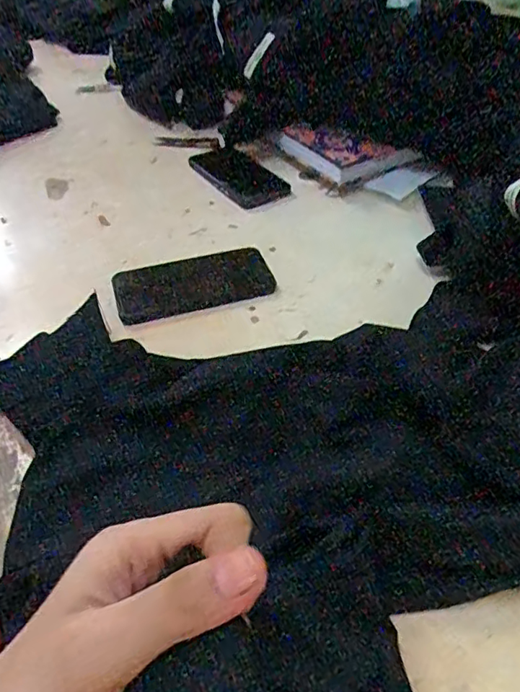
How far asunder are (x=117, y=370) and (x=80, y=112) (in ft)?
2.12

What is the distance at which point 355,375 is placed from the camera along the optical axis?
41.3 cm

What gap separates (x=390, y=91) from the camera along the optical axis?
2.616ft

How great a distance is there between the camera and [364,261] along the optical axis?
617 millimetres

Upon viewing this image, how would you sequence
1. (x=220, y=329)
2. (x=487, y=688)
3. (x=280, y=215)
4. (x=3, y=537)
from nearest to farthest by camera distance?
(x=487, y=688) < (x=3, y=537) < (x=220, y=329) < (x=280, y=215)

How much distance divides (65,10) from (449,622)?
1.54 meters

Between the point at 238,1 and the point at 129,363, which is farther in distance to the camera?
the point at 238,1

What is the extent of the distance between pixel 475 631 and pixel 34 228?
625 millimetres

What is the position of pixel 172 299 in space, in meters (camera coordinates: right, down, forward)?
(-0.089, -0.047, 0.553)

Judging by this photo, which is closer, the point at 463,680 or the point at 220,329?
the point at 463,680

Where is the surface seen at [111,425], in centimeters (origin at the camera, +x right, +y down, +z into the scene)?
(-11.6, 6.2, 42.3)

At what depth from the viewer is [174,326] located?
21.15 inches

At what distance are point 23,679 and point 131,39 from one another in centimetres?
100.8

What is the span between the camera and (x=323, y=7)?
0.78 meters

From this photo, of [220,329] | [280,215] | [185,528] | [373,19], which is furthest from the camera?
[373,19]

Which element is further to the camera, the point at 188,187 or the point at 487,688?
the point at 188,187

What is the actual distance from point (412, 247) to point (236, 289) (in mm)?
212

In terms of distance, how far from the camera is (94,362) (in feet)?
1.51

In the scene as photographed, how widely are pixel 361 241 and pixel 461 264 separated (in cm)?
18.0

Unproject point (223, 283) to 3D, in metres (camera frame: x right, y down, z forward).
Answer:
(-0.039, -0.066, 0.574)

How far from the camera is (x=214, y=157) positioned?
2.525 feet

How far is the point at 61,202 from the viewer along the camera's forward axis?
0.71 metres

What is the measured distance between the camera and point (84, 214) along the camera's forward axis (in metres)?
0.68
